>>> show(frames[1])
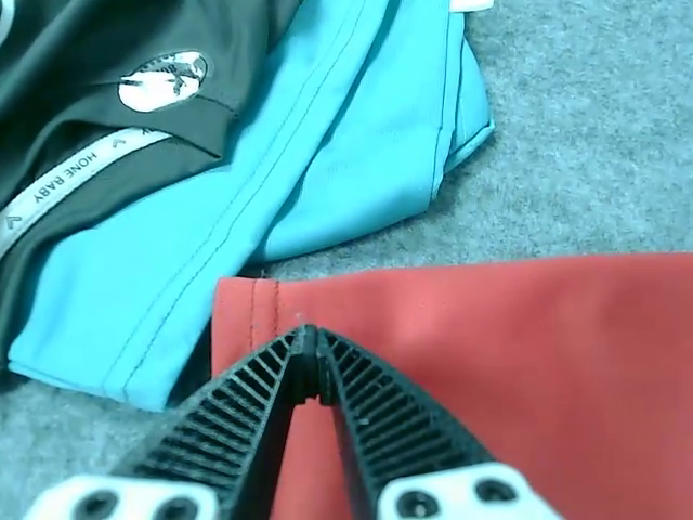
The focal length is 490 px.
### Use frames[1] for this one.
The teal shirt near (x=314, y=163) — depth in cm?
approximately 18.2 centimeters

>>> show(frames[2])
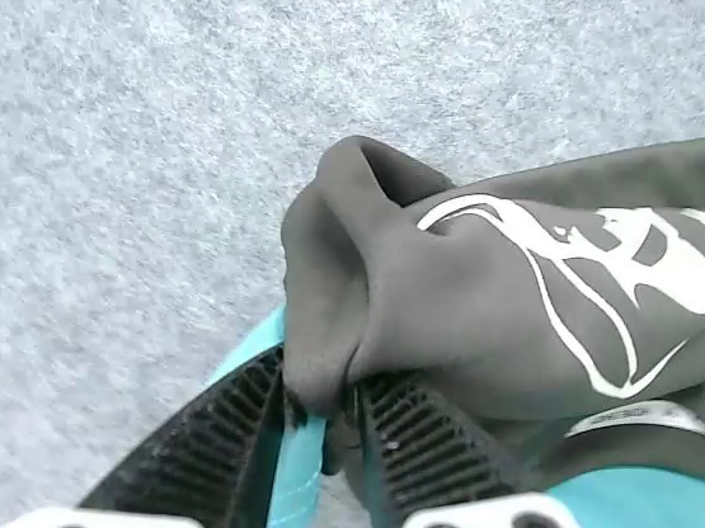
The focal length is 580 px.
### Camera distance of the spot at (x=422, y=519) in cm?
approximately 7.4 centimeters

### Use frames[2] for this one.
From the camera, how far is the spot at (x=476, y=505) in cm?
approximately 7.6 centimeters

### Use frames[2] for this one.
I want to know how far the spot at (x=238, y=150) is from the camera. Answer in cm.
approximately 25.8 centimeters

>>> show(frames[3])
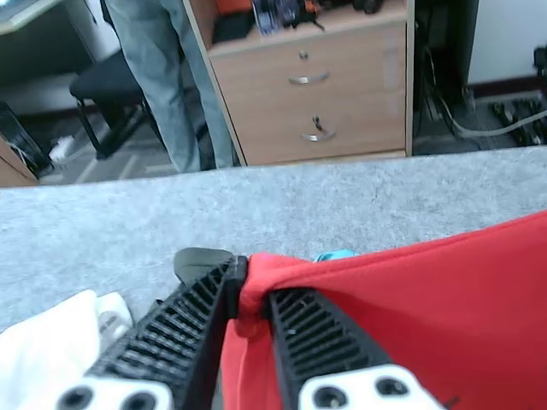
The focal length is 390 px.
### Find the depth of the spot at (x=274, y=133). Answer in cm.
approximately 116.8 centimeters

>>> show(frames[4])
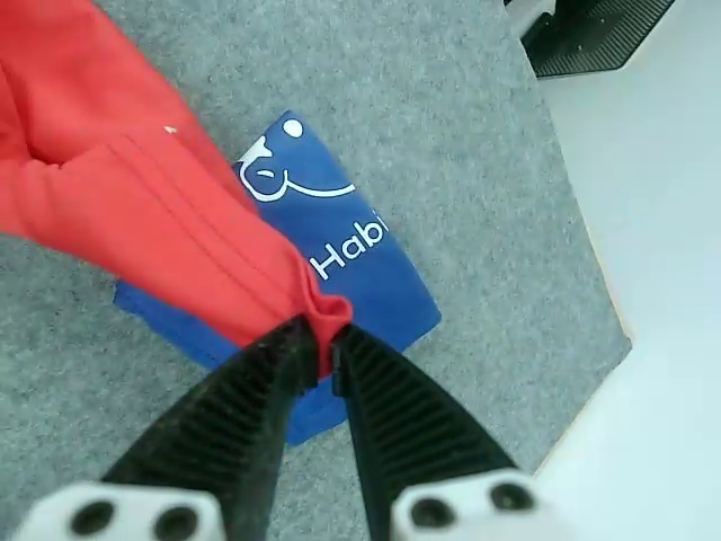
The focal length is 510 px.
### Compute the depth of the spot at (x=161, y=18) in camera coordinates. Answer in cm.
approximately 26.2 centimeters

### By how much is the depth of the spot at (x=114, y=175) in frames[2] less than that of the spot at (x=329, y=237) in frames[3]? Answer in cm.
8.6 centimeters

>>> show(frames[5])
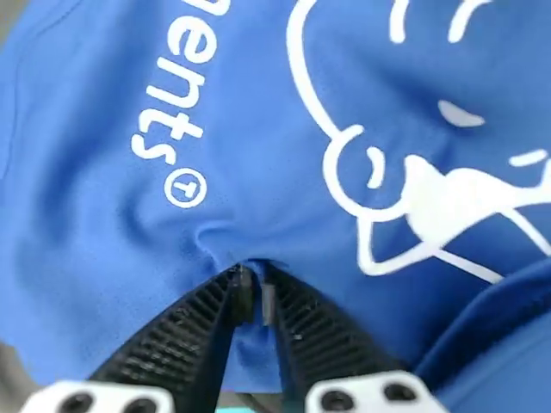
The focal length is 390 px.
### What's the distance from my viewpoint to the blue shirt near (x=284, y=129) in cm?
approximately 13.3 centimeters

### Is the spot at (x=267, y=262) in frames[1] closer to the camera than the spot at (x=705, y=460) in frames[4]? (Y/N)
Y

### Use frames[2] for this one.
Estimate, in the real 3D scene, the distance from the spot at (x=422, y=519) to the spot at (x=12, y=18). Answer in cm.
approximately 28.8 centimeters

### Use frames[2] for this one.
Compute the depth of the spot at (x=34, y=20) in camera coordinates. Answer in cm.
approximately 26.1 centimeters

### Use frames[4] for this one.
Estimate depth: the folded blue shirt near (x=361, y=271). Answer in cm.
approximately 32.4 centimeters

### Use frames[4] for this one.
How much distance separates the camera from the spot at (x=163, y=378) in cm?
approximately 29.4 centimeters

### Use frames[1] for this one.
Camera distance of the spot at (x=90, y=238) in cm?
approximately 17.1 centimeters

